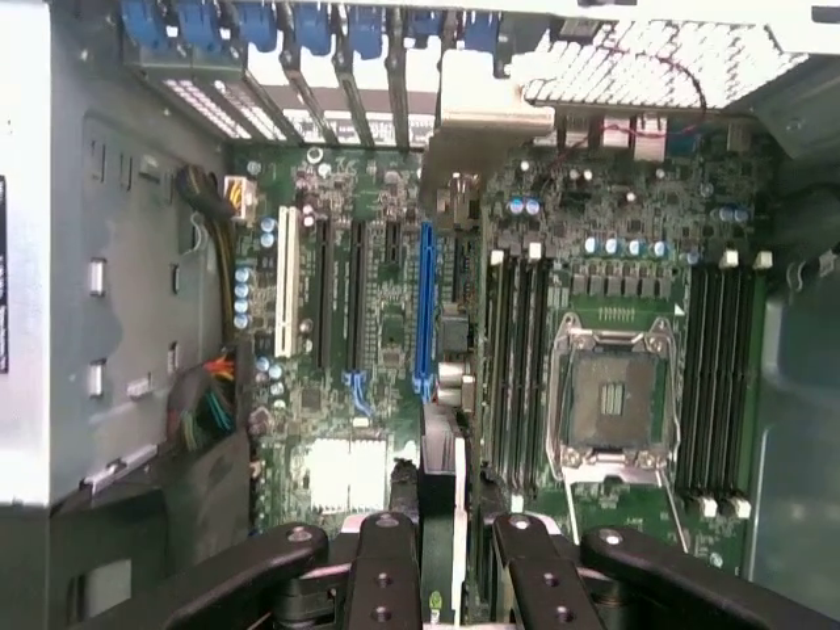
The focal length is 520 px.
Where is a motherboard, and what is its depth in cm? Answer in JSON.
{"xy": [593, 302], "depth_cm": 31.1}
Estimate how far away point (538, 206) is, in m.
0.298
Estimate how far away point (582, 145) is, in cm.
29.1
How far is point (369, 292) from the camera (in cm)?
31.0
